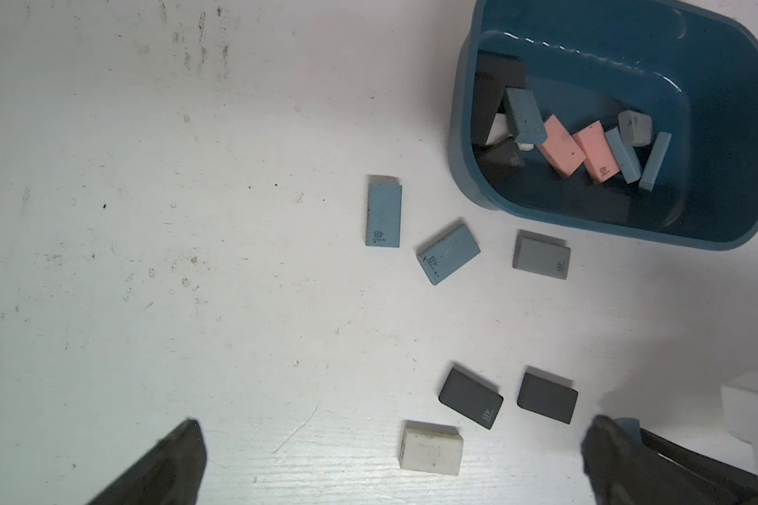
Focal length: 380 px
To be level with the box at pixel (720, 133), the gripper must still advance 25.2 centimeters.
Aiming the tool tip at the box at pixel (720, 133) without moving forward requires 26.9 centimeters right and 0.6 centimeters up.
